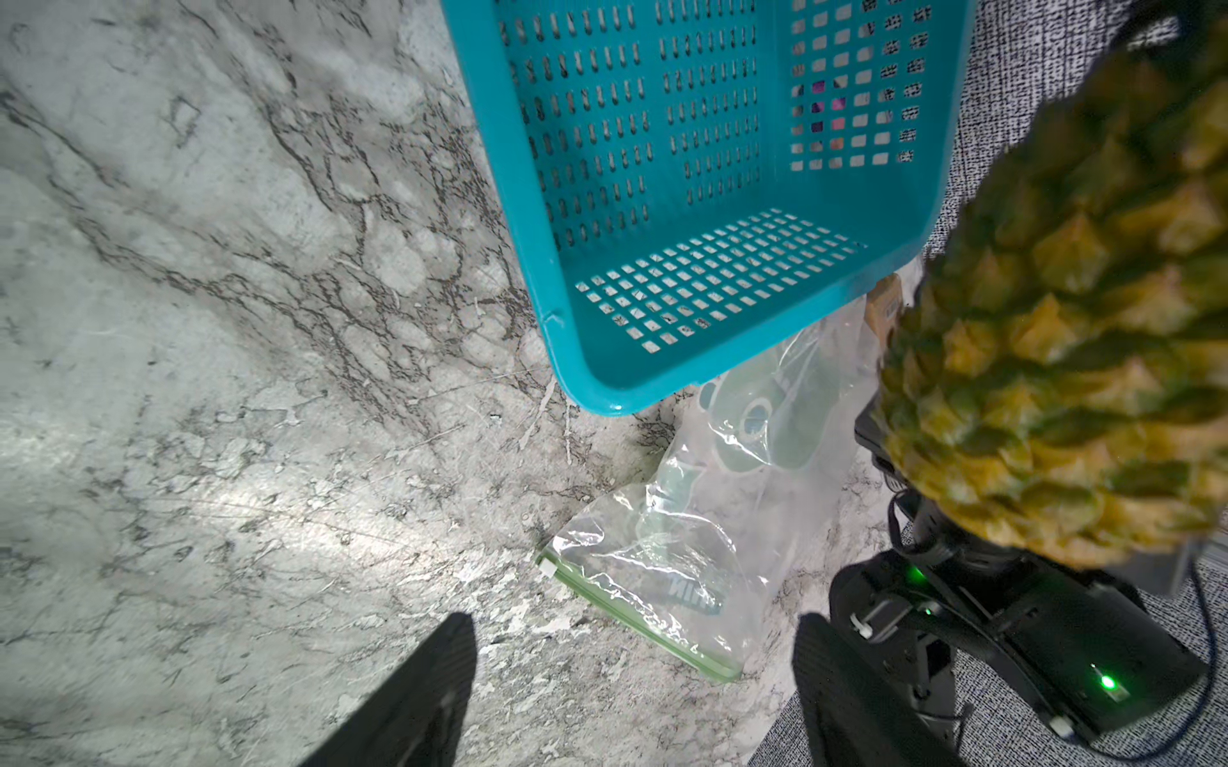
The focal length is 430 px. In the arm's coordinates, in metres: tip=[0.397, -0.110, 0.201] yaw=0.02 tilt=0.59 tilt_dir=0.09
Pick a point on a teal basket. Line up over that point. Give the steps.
Teal basket: at (718, 145)
Spot straight below the gripper: (436, 360)
Error right in the picture ≈ 0.192 m
Error up in the picture ≈ 0.105 m
Picture right, in the arm's axes = (cos(yaw), sin(yaw)) = (cos(0.02), sin(0.02)) = (1.000, 0.020)
Picture up, in the arm's axes = (-sin(yaw), cos(yaw)) = (-0.020, 1.000)
Move = error right * picture right + error up * picture up = 0.192 * (1.000, 0.020) + 0.105 * (-0.020, 1.000) = (0.190, 0.109) m
Goal = tip + move = (0.397, -0.110) + (0.190, 0.109) = (0.587, -0.001) m
Distance to move = sqrt(0.190^2 + 0.109^2) = 0.219 m
Lined up before moving (within 0.02 m)? 0.219 >= 0.02, so no
